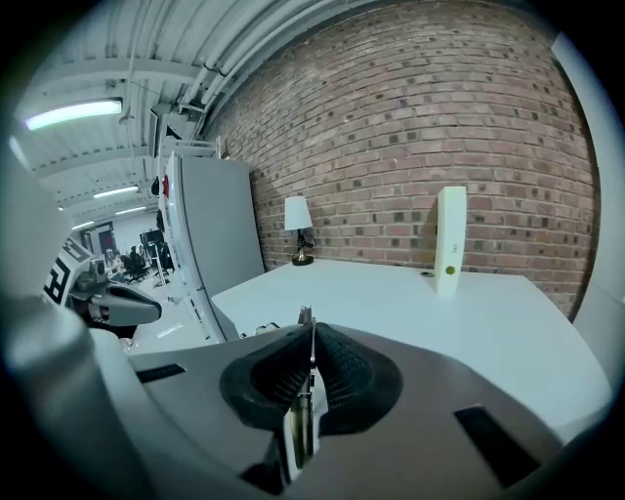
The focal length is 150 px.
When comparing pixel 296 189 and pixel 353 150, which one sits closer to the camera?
pixel 353 150

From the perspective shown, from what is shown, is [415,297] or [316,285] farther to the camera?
[316,285]

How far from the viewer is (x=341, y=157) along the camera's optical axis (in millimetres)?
671

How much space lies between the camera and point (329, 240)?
839mm

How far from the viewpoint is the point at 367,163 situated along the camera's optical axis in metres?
0.610

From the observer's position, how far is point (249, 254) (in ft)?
3.522

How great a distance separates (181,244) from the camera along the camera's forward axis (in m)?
0.726

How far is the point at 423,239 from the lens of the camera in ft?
1.837

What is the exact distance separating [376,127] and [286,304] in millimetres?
844

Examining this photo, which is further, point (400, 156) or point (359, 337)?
point (400, 156)

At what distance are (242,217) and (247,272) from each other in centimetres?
42.2

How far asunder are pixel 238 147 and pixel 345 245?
1.320 metres

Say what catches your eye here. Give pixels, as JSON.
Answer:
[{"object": "strip", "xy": [305, 319]}]

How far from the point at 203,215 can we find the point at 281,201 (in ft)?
1.696

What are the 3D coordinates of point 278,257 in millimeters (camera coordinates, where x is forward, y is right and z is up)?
(1142, -284, -51)

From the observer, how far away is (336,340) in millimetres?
81

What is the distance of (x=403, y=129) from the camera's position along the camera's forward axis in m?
0.473

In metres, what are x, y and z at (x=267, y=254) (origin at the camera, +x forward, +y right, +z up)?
(1.224, -0.408, -0.030)
